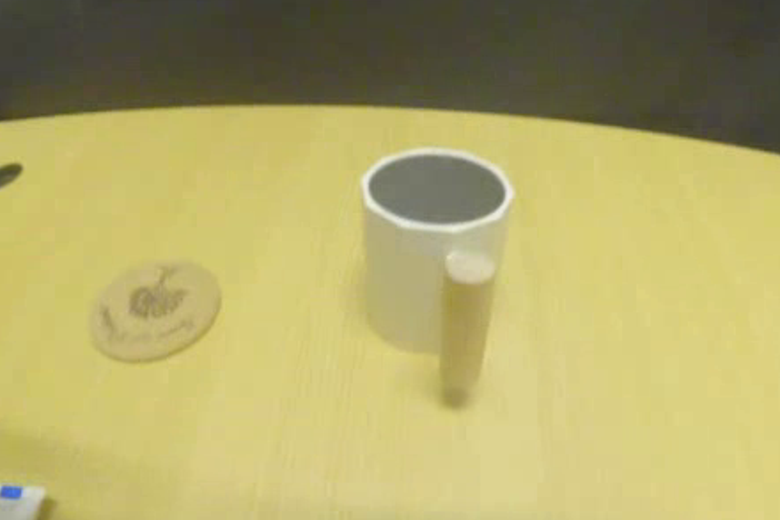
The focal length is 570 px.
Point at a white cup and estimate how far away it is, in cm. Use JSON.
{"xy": [435, 194], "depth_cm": 34.2}
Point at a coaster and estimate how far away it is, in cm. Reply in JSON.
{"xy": [151, 309], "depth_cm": 35.9}
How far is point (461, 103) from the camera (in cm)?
57.4
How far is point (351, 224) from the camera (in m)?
0.442
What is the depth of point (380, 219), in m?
0.284
